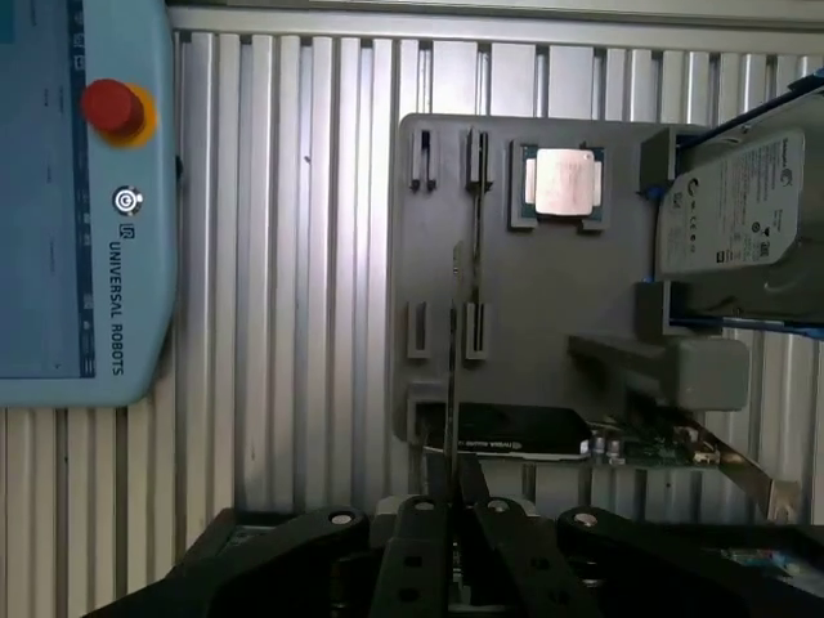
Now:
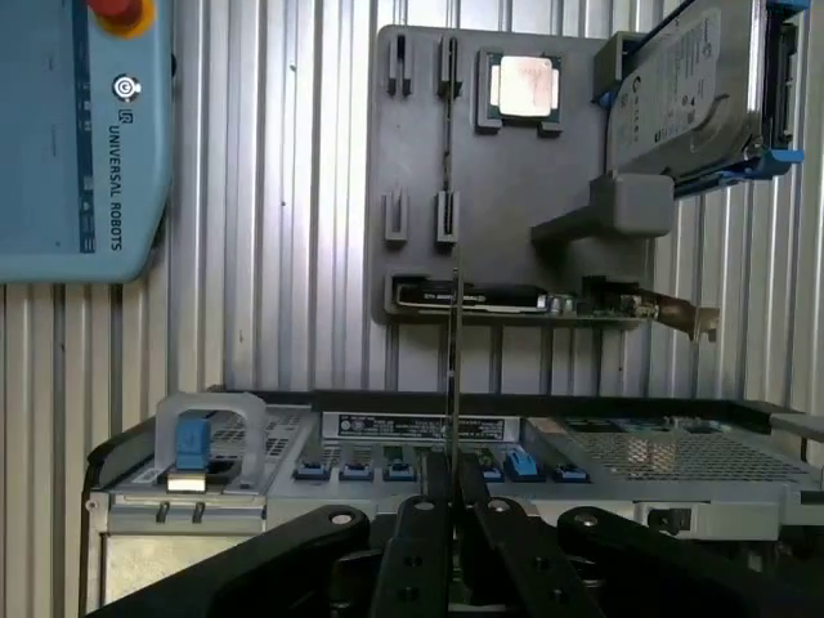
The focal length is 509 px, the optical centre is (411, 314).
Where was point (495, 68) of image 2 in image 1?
[530, 162]
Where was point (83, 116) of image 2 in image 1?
[82, 230]
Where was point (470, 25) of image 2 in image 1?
[502, 108]
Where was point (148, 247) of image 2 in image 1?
[152, 368]
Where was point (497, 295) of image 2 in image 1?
[534, 439]
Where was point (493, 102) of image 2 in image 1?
[528, 200]
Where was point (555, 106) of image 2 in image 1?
[597, 203]
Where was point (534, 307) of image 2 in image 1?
[577, 453]
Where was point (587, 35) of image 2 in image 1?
[633, 116]
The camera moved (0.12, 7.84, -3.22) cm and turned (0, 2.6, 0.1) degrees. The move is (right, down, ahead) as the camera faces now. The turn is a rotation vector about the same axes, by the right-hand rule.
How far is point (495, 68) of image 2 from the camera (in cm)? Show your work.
In image 1: (530, 162)
Lens distortion: small
Corrected for the turn = (530, 162) rotated by (0, -2.6, -0.1) degrees = (506, 163)
Disparity in y = 163 - 68 = 95 px
Pixels from centre = 163 - 314 = -151 px
Depth = (focal length * move down - pixels from centre * move ahead) / disparity = (509 * 7.84 - (-151) * (-3.22)) / 95 = (3990.56 - 486.22) / 95 = 3504.34 / 95 = 36.9 cm
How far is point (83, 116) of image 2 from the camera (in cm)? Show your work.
In image 1: (82, 230)
Lens distortion: small
Corrected for the turn = (82, 230) rotated by (0, -2.6, -0.1) degrees = (48, 228)
Disparity in y = 228 - 116 = 112 px
Pixels from centre = 228 - 314 = -86 px
Depth = (focal length * move down - pixels from centre * move ahead) / disparity = (509 * 7.84 - (-86) * (-3.22)) / 112 = (3990.56 - 276.92) / 112 = 3713.64 / 112 = 33.2 cm
